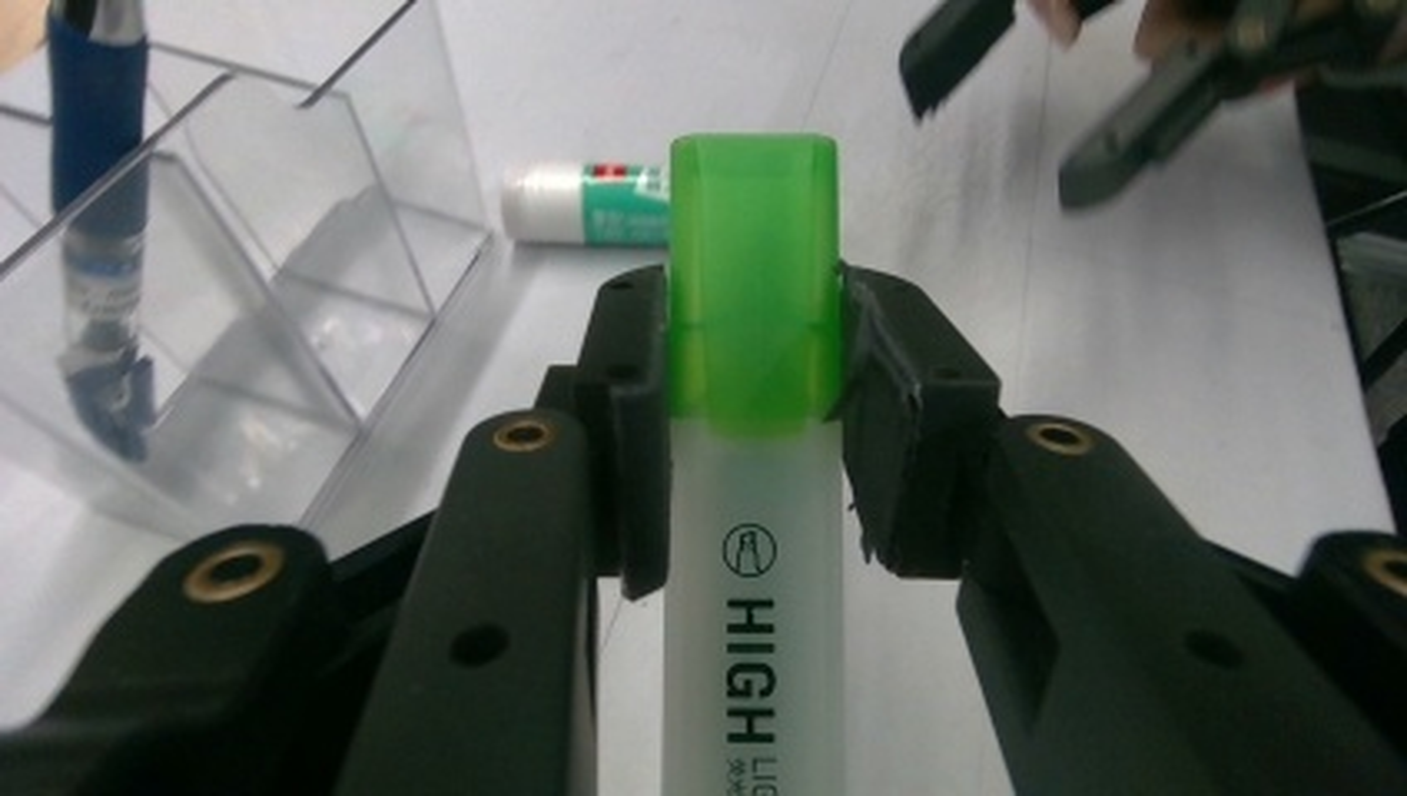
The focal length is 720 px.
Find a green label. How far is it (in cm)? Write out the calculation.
Position in the image: (622, 190)
Edge pixels: (625, 167), (625, 243)
Size in the image = 243 - 167 = 76 px
Actual size: about 2.3 cm
Distance = focal length * actual size / size in the image = 720 * 2.3 / 76 = 21.8 cm
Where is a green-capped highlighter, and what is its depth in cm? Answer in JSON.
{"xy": [754, 728], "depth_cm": 8.4}
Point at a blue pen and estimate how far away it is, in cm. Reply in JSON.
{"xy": [111, 263], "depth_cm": 11.5}
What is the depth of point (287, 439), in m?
0.172
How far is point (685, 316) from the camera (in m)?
0.088
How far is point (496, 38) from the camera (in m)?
0.304
